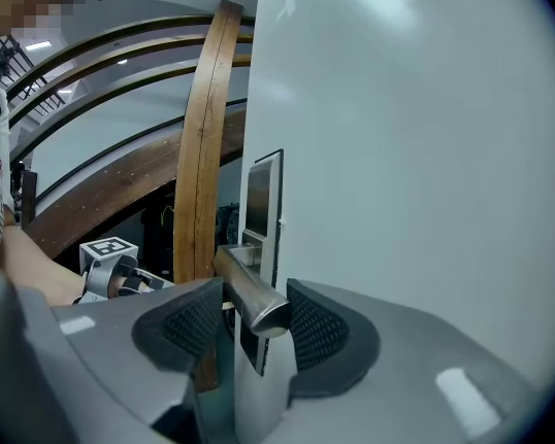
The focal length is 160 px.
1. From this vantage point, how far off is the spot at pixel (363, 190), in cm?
9.9 cm
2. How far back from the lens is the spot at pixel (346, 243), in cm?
11.1 cm
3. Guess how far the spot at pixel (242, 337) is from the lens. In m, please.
0.213 m
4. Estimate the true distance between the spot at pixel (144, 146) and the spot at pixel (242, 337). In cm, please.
75.9 cm
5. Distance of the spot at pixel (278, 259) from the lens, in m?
0.182 m
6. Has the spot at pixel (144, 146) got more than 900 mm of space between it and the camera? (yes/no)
no
